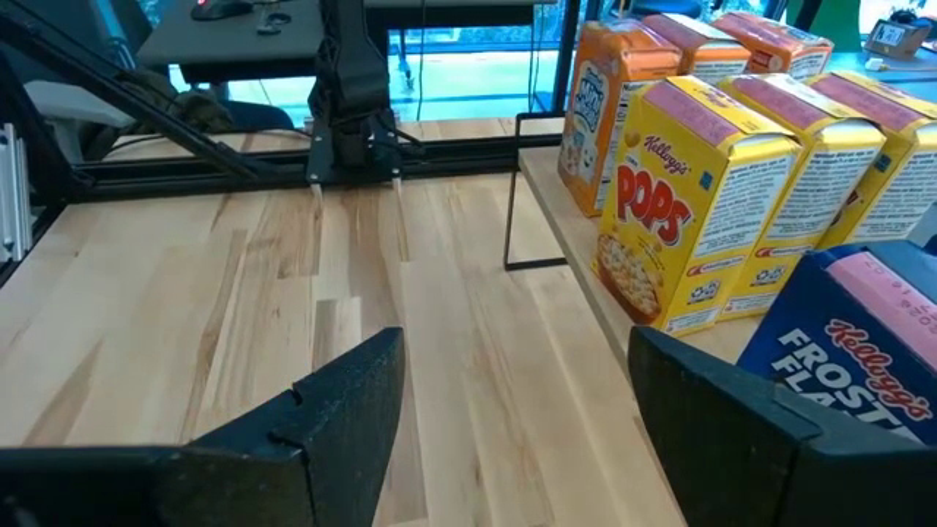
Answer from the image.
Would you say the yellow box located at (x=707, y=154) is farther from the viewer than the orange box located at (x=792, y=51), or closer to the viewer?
Closer.

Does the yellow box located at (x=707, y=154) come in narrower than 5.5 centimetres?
No.

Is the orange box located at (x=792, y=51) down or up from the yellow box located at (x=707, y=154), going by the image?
Up.

